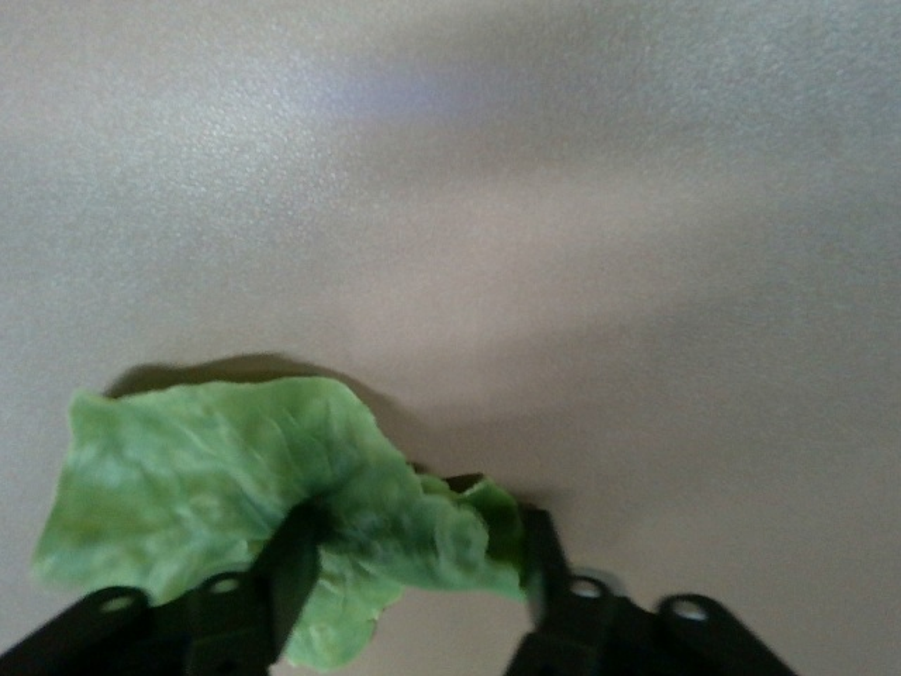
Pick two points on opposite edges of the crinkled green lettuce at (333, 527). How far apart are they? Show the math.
Physical span ~ 12.1 cm
Endpoints: (71, 442), (519, 588)
Apparent span = sqrt((519 - 71)**2 + (588 - 442)**2) = 471 px
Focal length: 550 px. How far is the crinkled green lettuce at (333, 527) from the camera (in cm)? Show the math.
Distance = focal length * physical span / apparent span = 550 * 12.1 / 471 = 14.1 cm
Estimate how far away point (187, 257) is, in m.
0.13
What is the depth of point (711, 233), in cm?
12.2
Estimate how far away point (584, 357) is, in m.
0.13
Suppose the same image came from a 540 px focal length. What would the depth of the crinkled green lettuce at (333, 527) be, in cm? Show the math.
Distance = focal length * physical span / apparent span = 540 * 12.1 / 471 = 13.9 cm
